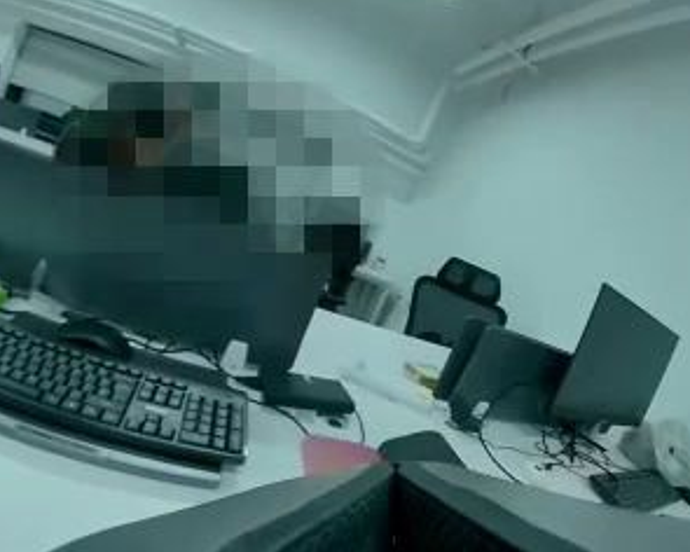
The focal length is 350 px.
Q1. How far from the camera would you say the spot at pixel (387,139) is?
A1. I'd estimate 3.34 meters.

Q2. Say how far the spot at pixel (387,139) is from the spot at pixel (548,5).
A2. Roughly 1.85 meters.

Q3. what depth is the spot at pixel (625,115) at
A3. Somewhere near 1.62 meters.

